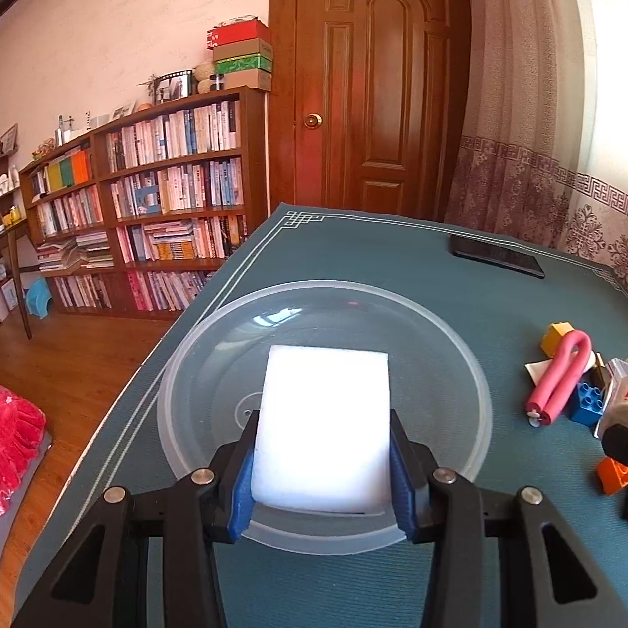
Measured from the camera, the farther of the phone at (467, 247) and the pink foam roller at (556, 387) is the phone.
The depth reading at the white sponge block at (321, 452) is four inches.
